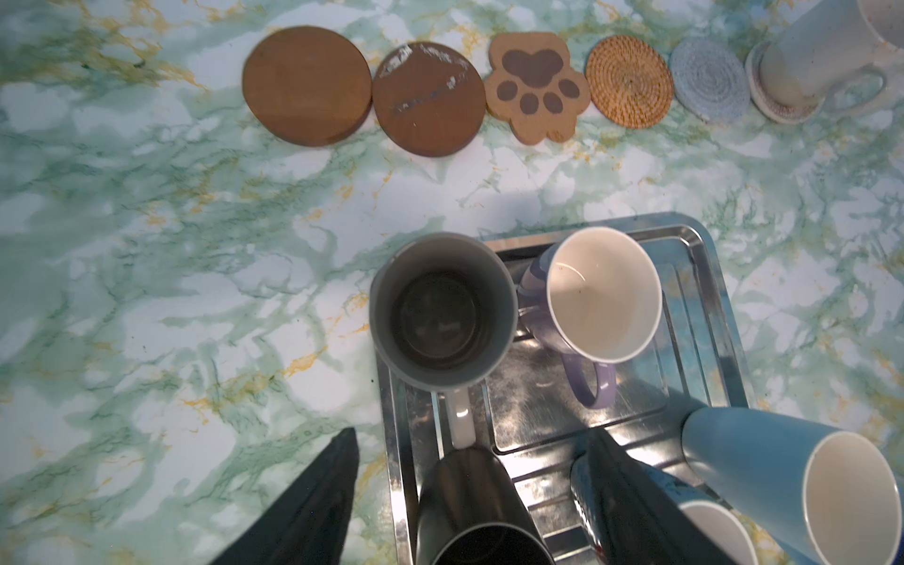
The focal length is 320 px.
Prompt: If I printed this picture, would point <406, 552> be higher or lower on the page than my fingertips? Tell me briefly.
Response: In the picture, point <406, 552> appears lower than the fingertips.

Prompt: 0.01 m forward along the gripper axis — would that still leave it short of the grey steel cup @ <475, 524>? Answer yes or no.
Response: Yes.

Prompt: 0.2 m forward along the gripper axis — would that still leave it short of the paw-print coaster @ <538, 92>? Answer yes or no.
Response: Yes.

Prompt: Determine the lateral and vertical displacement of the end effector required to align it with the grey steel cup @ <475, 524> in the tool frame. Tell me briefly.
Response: Shift 0.003 m right and 0.110 m down.

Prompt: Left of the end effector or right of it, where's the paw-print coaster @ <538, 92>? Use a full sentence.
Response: The lateral correction needed for the paw-print coaster @ <538, 92> is to the right.

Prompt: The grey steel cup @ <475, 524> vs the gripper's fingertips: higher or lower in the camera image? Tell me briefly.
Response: In the camera image, the grey steel cup @ <475, 524> appears lower than the gripper's fingertips.

